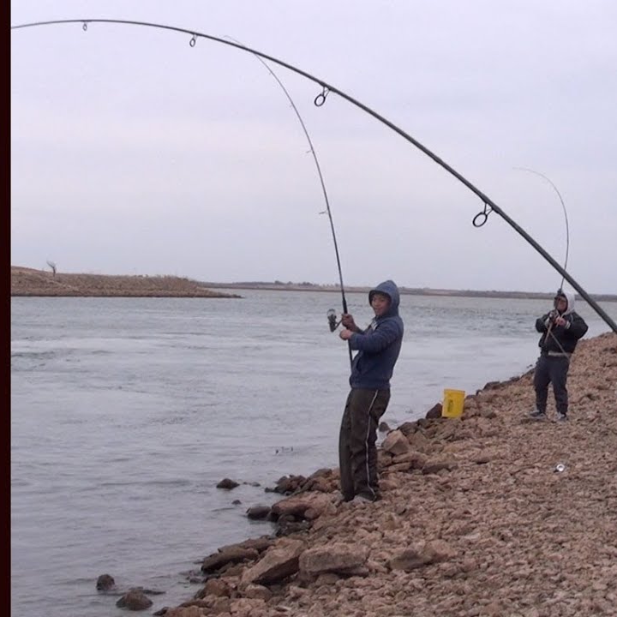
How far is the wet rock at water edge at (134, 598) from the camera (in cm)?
687.5
